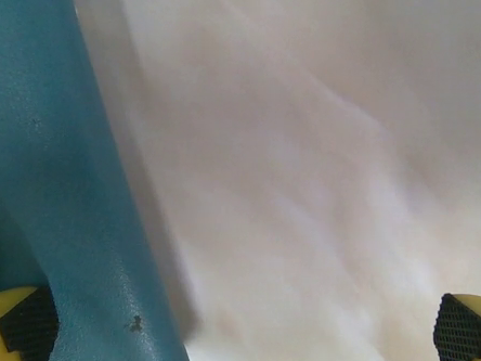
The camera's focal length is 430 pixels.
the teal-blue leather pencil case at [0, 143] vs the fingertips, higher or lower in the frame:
higher
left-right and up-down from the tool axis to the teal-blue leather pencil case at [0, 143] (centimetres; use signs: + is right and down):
(-5.0, -3.7)
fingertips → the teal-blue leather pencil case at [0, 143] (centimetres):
6.3
